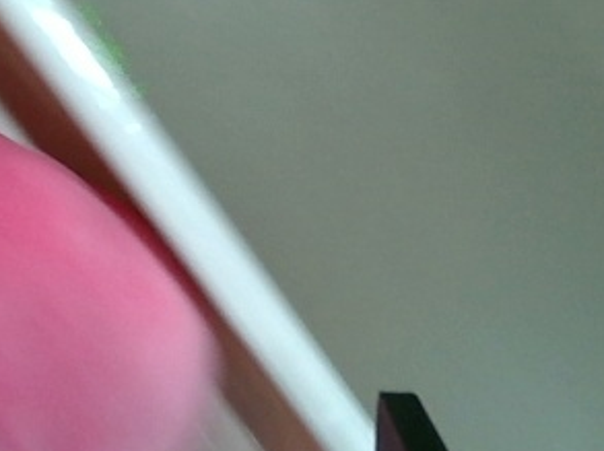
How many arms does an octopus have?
An octopus has eight arms.
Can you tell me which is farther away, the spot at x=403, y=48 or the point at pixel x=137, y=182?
That would be the spot at x=403, y=48.
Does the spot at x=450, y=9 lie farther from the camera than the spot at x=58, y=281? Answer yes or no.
yes
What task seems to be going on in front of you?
Unclear, the view is too close and blurry
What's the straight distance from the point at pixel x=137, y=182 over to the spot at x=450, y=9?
About 21.1 cm, straight-line.
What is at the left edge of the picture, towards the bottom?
A blurry, rounded pink object
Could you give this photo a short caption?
Blurry close-up of a pink shape beside a white strip
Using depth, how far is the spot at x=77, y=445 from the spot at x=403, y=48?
Somewhere around 22.7 cm.
